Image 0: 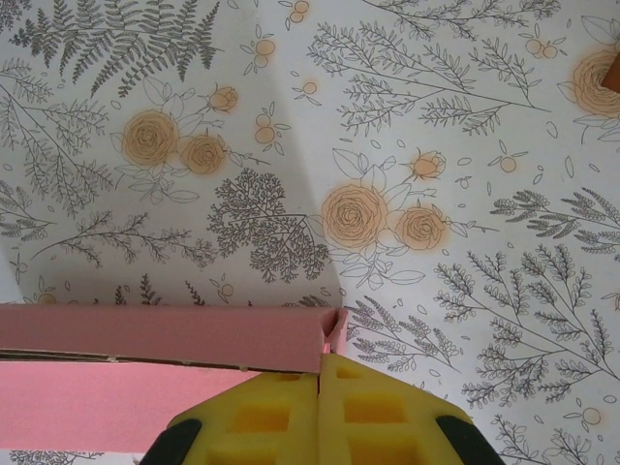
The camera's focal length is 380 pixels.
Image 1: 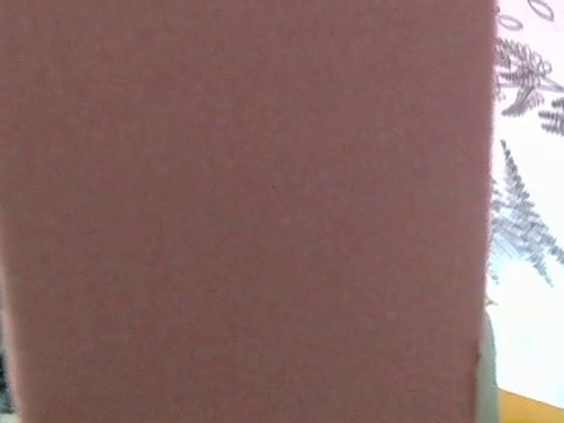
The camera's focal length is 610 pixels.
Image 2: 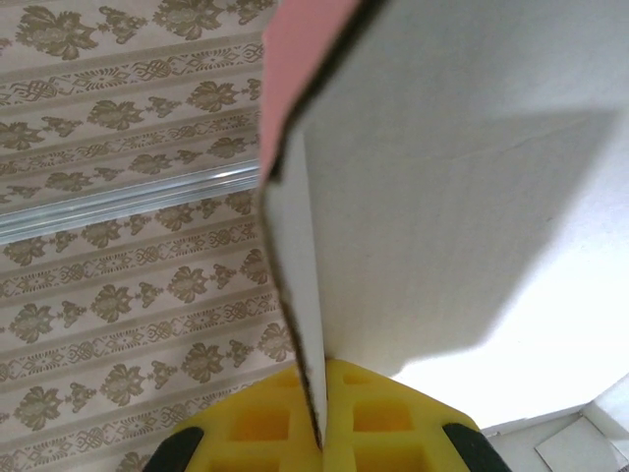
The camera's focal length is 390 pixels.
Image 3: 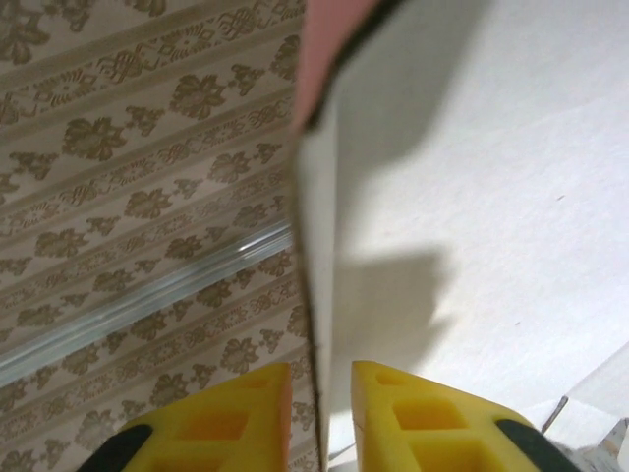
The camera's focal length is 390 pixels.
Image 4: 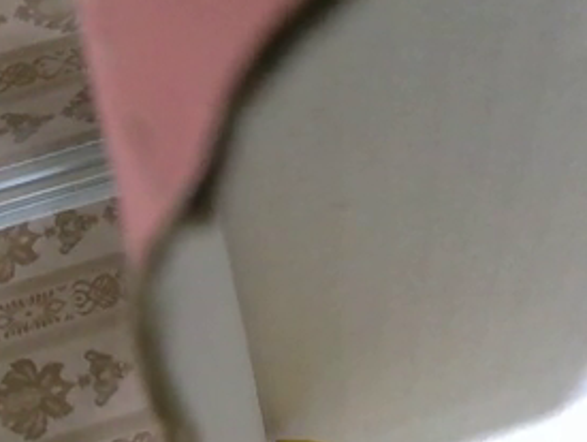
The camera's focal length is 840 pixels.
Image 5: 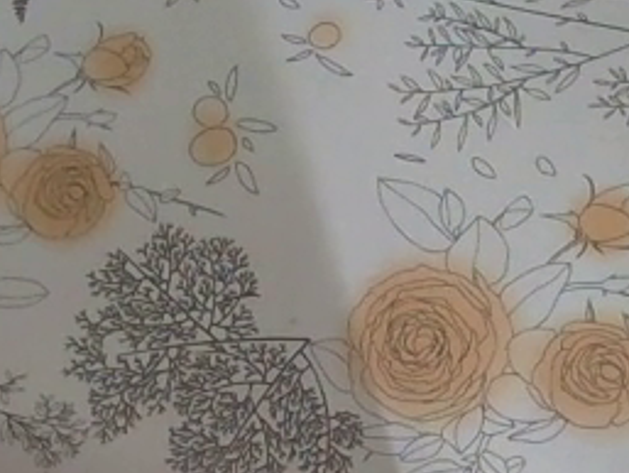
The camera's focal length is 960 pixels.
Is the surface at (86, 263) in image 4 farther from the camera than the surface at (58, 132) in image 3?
Yes

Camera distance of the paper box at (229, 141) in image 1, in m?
0.047

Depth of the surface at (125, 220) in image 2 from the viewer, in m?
0.726

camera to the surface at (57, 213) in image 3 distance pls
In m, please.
0.517

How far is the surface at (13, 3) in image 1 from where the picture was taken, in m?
0.042

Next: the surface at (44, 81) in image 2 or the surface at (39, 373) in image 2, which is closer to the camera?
surface at (44, 81) in image 2

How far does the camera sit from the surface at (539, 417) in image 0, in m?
0.210

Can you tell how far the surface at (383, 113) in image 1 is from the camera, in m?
0.047

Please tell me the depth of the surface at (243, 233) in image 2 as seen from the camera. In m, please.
0.736

